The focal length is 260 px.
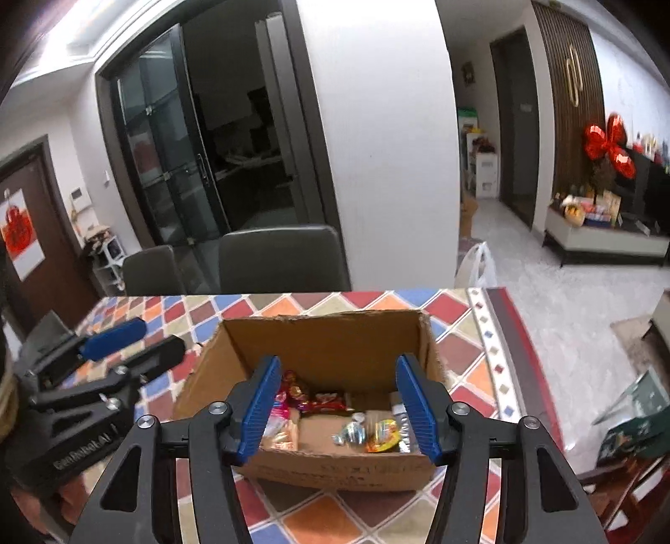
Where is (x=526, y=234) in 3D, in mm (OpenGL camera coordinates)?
(1825, 396, -1962)

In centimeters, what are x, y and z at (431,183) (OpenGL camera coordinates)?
(43.7, 40.9, -107.3)

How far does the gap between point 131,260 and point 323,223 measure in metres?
0.990

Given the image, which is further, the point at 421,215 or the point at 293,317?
the point at 421,215

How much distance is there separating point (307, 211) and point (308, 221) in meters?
0.069

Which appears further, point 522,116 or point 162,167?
point 522,116

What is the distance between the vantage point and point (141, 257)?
76.1 centimetres

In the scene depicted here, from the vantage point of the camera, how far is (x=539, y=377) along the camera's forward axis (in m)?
0.262

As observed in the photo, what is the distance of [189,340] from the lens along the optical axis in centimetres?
48.3

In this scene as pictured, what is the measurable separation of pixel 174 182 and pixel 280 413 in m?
1.659

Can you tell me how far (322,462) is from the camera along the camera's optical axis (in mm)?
138

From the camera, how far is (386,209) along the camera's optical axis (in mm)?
1184

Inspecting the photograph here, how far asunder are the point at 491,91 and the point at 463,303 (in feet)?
10.673

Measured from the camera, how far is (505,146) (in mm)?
2274

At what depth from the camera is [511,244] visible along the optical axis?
6.114 feet

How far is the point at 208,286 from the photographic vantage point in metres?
1.851

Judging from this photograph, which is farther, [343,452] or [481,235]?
[481,235]
